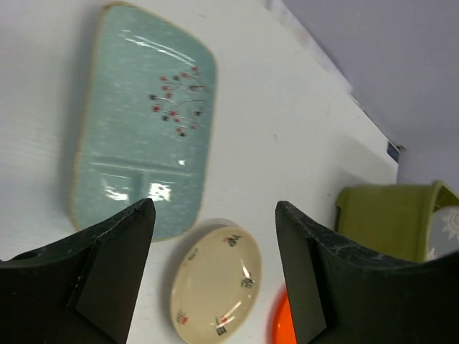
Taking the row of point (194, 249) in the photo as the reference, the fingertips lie above it.
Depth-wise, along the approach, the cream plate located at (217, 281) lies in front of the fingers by 4.4 centimeters.
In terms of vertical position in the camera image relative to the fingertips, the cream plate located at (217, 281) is further down.
